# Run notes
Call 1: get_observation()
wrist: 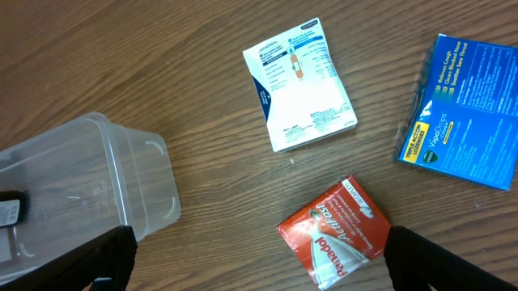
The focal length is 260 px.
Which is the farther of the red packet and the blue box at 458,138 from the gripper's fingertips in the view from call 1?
blue box
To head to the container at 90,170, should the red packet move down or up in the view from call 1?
up
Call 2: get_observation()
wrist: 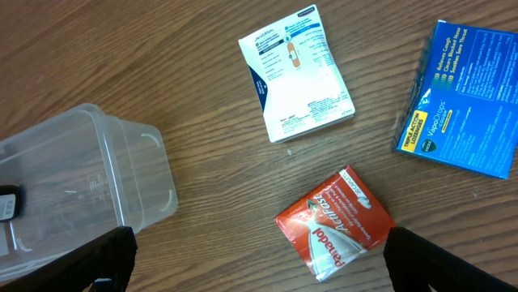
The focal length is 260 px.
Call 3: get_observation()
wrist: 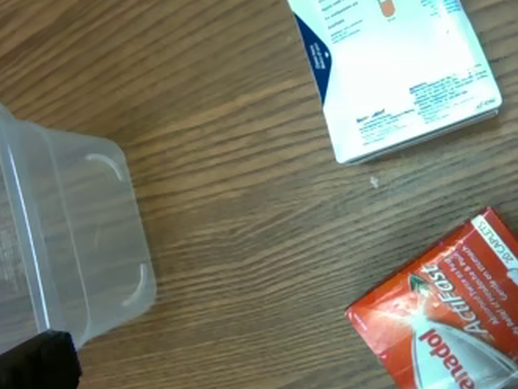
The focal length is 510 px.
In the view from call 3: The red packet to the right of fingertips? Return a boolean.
true
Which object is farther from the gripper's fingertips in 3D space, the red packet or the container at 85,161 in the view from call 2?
container
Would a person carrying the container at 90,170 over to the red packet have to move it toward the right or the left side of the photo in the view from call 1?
right
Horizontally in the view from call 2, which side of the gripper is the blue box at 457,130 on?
right
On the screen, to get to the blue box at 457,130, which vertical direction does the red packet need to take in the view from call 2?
up
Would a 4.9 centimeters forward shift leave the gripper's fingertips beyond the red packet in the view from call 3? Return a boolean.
false
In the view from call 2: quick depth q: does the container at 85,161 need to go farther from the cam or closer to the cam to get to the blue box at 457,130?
closer
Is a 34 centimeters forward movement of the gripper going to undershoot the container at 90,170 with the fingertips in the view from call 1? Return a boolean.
false
